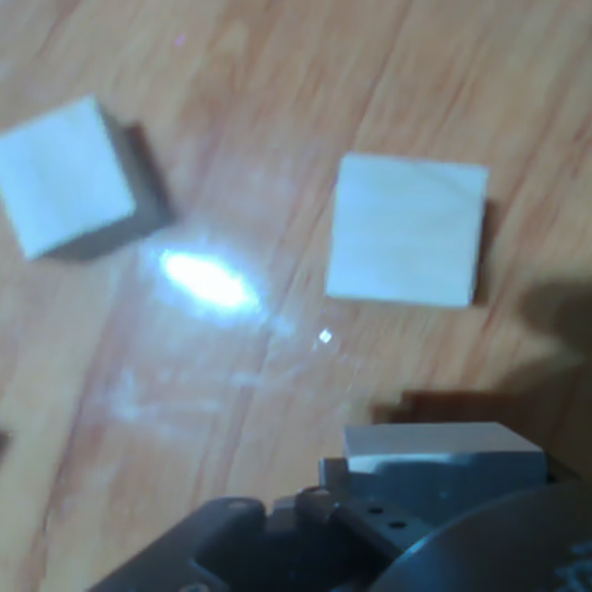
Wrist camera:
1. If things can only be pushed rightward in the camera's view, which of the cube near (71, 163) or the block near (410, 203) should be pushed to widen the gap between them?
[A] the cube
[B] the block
B
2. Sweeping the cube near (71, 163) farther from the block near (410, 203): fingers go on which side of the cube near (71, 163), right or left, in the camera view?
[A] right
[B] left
A
